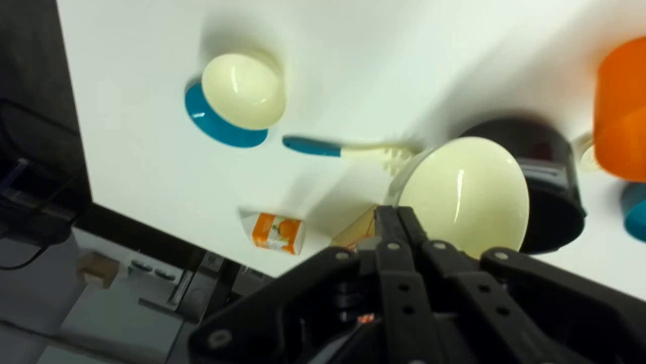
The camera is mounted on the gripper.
Tell me if pixel (39,169) is beyond 1.2 meters from the camera. (Y/N) -> Y.
Please give distance of pixel (39,169) from pixel (478,198). Reply in plain English. -> Straight line: 2.694 meters.
How far is pixel (226,194) from where the picture was taken? Reply in plain English. -> 0.585 meters from the camera.
Please tell me the depth of pixel (231,330) as seen from the camera. Reply in plain English. -> That's 0.089 meters.
Pixel (233,60) and pixel (176,191): which of them is farther from the lens? Reply in plain English. -> It's pixel (176,191).
What's the depth to pixel (585,157)? Reply in plain English. -> Roughly 0.341 meters from the viewpoint.
In this picture, how far from the camera is pixel (478,198)? Reply in plain English. -> I'd say 0.224 meters.
